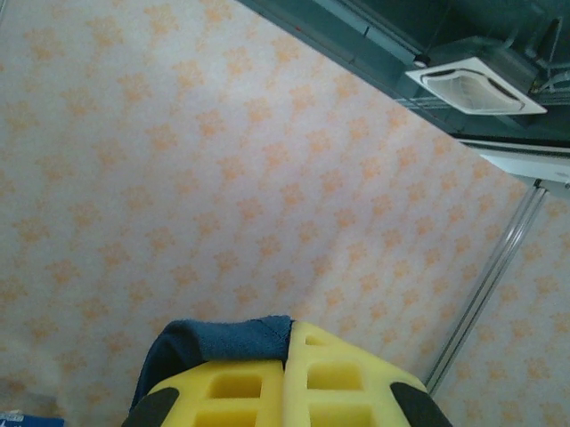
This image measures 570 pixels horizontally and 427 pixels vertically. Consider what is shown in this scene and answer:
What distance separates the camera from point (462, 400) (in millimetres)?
916

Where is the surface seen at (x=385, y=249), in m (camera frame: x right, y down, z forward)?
(0.255, 0.086, 0.855)

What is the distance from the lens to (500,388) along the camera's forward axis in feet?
2.785

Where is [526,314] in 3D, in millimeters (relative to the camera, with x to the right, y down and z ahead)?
(609, 248, 858)

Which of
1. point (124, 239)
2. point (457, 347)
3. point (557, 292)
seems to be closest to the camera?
point (124, 239)

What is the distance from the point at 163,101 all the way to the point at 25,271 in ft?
1.313

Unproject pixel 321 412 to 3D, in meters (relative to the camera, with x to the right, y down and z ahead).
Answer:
(0.007, 0.033, 0.058)

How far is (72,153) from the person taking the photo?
1.982 feet

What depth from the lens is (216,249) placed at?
73.0cm

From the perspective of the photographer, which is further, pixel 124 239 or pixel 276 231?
pixel 276 231

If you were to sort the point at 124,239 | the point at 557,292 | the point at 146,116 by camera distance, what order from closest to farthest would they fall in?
the point at 146,116 < the point at 124,239 < the point at 557,292

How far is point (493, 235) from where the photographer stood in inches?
37.26

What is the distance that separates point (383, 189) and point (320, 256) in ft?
0.700

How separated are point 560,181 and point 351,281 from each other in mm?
609

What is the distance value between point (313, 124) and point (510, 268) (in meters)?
0.676

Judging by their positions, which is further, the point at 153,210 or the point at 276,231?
the point at 276,231

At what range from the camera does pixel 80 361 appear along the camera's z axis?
70.9 cm

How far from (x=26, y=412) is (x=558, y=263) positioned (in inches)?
48.43

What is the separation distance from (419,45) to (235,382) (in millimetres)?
3695

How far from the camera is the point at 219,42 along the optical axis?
2.041 feet

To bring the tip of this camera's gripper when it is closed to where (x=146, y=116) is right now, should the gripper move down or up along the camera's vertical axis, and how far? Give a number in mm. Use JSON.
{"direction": "up", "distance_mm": 209}

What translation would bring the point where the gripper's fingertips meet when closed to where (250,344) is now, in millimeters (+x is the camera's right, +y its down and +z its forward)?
(-8, -6, -17)

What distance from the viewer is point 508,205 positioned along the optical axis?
0.932 meters

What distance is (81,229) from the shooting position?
2.109 ft

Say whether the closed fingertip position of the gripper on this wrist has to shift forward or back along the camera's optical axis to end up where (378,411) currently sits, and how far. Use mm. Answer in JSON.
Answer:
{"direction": "back", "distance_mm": 37}

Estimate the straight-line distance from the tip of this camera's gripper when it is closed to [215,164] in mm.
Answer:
616
